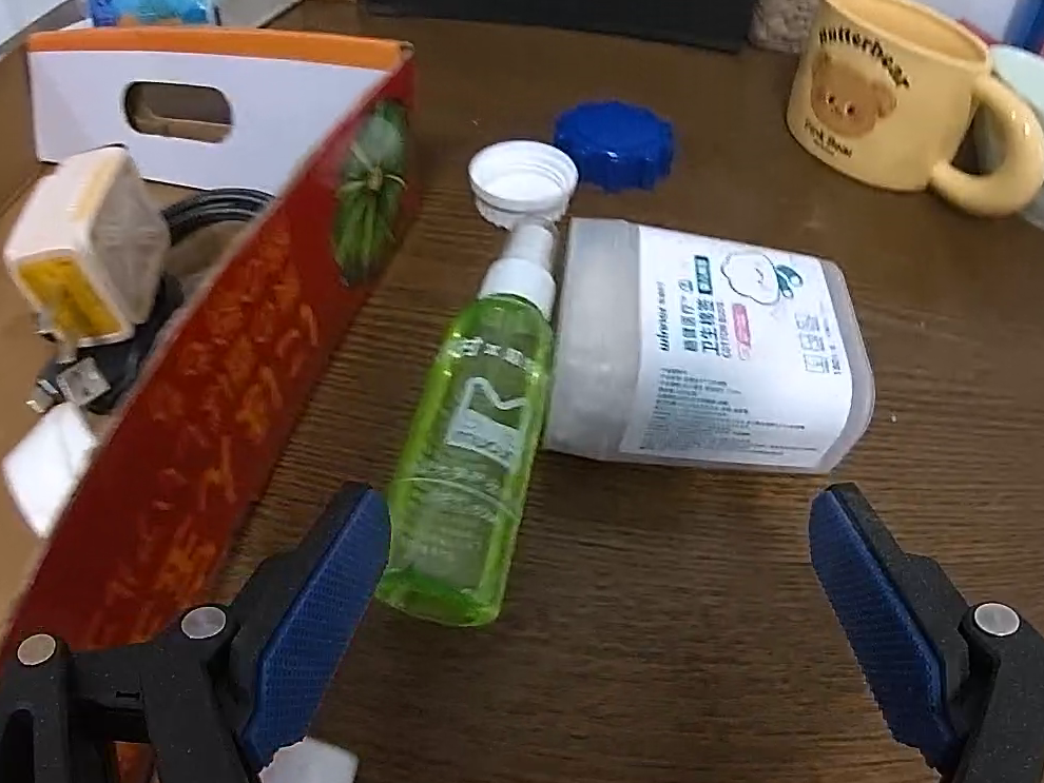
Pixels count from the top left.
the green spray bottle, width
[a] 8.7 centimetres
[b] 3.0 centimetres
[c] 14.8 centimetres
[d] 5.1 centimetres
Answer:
[b] 3.0 centimetres
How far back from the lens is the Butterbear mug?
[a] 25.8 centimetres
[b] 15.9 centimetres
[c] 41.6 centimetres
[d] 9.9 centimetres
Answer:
[a] 25.8 centimetres
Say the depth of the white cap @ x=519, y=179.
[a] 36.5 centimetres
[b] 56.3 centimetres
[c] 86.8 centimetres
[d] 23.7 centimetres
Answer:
[d] 23.7 centimetres
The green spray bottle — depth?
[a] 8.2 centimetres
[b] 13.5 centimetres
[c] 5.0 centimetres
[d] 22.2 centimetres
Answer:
[b] 13.5 centimetres
